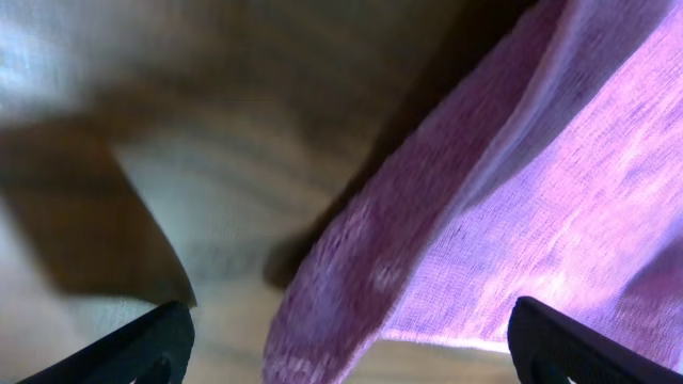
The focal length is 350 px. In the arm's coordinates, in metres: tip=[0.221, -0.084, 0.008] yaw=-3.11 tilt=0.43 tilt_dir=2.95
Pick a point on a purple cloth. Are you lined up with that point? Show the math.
Purple cloth: at (520, 204)
Where the gripper would land: (341, 315)
Gap right in the image ≈ 0.084 m
Gap up in the image ≈ 0.004 m
Image right, in the arm's axes = (cos(yaw), sin(yaw)) = (cos(-3.11), sin(-3.11)) = (-1.000, -0.032)
Image up, in the arm's axes = (-sin(yaw), cos(yaw)) = (0.032, -1.000)
Move = gap right × image right + gap up × image up = 0.084 × (-1.000, -0.032) + 0.004 × (0.032, -1.000) = (-0.084, -0.007) m
New position = tip + move = (0.221, -0.084) + (-0.084, -0.007) = (0.137, -0.091) m
Length of the move = √((-0.084)² + (-0.007)²) = 0.084 m
Lined up (within 0.02 m)? 0.084 ≥ 0.02, so no
